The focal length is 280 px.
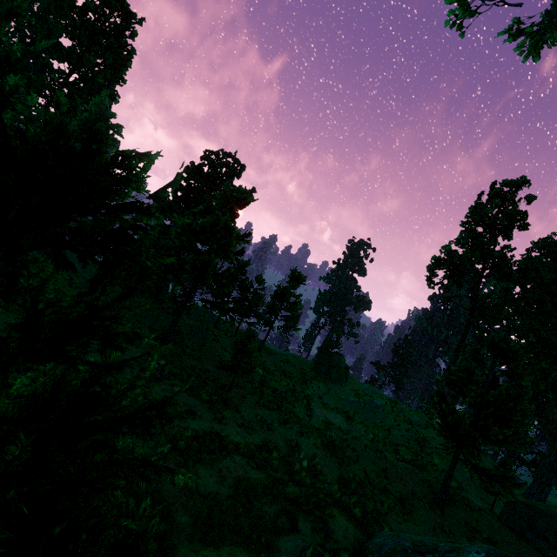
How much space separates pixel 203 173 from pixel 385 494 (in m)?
40.8

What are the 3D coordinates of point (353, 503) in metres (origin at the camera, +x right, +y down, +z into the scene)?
(2.55, 7.62, 9.43)

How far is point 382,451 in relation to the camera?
51.3ft

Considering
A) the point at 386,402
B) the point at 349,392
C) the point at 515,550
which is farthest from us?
the point at 349,392

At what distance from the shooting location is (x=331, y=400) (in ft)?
104

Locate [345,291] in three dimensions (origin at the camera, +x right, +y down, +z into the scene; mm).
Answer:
(17362, 3248, 71688)

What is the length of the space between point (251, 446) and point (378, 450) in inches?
353

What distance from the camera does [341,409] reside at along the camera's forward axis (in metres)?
30.8

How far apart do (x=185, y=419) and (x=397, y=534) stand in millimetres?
7040

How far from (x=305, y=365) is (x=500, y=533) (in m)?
27.5

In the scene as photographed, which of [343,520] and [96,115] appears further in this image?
[343,520]

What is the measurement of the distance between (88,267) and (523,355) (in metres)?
25.5

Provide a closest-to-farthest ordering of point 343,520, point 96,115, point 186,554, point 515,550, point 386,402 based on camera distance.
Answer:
point 96,115 → point 186,554 → point 343,520 → point 515,550 → point 386,402

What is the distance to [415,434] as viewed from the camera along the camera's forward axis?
2594 centimetres

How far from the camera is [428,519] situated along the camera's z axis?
1208 centimetres

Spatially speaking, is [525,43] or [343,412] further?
[343,412]

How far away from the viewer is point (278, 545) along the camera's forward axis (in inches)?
244

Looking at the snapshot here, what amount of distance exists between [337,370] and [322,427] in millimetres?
21304

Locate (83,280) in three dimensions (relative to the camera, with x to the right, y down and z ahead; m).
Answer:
(-12.30, 0.14, 17.61)

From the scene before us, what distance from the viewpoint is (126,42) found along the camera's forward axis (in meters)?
33.4

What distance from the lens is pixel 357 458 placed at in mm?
14398

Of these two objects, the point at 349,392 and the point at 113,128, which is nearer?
the point at 113,128

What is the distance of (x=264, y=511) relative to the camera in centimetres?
708
